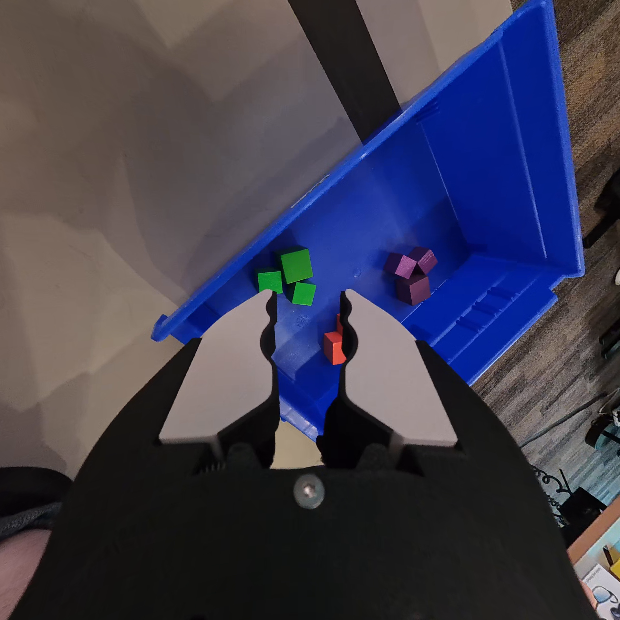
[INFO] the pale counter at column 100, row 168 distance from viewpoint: 18 centimetres
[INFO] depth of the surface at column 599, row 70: 121 centimetres
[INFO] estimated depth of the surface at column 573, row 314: 181 centimetres
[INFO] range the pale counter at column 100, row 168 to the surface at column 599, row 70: 208 centimetres
